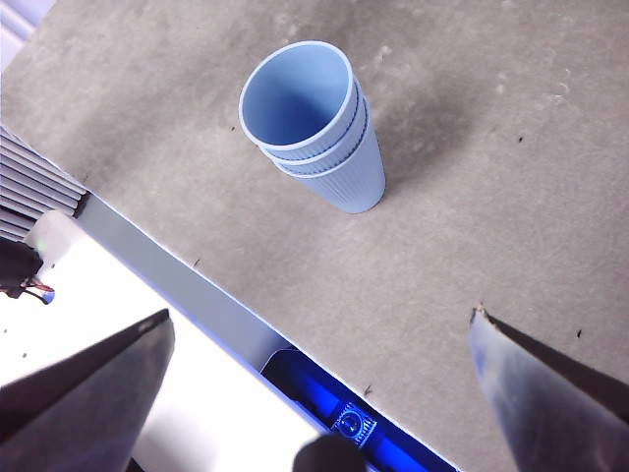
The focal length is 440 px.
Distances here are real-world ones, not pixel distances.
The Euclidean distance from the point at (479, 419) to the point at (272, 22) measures 47.9 cm.
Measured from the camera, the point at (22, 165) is 142.9 cm away.
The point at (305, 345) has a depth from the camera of 39.0 cm.
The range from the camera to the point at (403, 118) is 42.9 cm.
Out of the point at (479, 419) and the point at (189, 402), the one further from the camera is the point at (189, 402).
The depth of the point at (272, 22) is 53.8 cm.
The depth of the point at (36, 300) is 52.4 cm.
